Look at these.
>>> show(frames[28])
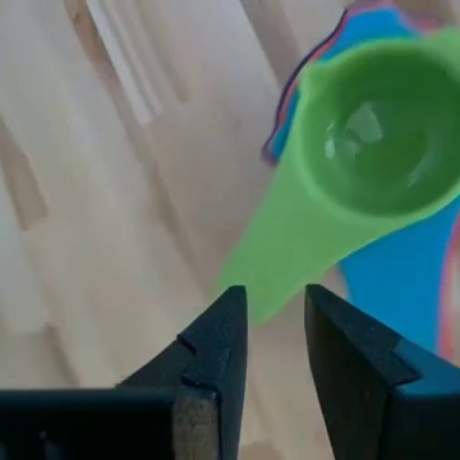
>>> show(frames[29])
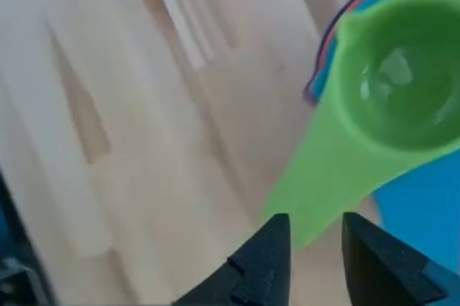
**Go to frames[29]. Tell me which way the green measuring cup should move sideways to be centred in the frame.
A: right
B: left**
B

